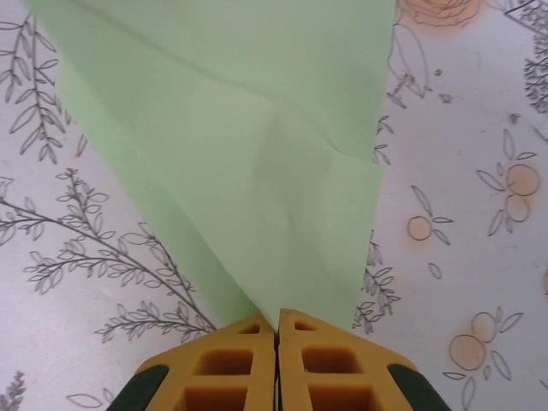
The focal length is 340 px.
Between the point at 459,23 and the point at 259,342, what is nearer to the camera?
the point at 259,342

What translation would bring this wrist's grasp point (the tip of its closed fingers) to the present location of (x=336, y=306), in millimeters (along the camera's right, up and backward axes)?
(18, 3, -9)

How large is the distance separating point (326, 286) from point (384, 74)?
0.071 m

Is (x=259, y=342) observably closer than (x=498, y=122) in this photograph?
Yes

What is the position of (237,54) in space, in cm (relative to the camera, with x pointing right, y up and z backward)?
(-1.1, 4.6, -10.2)

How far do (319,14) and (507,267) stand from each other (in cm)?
10.4

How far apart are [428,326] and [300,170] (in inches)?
2.55

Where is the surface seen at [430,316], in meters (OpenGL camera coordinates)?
(0.050, -0.036, -0.108)

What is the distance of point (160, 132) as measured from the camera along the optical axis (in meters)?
0.098

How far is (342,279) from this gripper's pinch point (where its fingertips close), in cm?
2.5

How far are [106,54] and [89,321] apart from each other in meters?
0.077

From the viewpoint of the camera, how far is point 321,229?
102mm

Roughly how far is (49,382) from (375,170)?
11.3 cm

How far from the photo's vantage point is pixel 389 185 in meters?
0.109

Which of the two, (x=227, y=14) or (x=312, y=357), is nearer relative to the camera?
(x=312, y=357)

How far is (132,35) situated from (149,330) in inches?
3.40

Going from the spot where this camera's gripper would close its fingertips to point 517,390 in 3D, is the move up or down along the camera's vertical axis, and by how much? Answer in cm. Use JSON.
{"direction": "down", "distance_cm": 2.7}

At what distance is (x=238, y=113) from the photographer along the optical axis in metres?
0.101

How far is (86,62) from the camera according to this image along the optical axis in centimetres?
9.7

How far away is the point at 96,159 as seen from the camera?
98 mm

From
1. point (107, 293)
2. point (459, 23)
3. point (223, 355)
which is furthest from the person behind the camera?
point (459, 23)

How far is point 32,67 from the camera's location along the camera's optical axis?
0.319 feet

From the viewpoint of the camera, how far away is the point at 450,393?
0.107 m

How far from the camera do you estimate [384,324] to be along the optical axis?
0.106m

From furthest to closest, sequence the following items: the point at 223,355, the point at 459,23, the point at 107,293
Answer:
the point at 459,23 → the point at 107,293 → the point at 223,355

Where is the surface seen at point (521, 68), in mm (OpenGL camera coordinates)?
(87, 48, -118)

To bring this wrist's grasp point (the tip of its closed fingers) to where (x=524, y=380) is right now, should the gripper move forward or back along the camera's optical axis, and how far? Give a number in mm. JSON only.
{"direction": "forward", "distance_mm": 17}
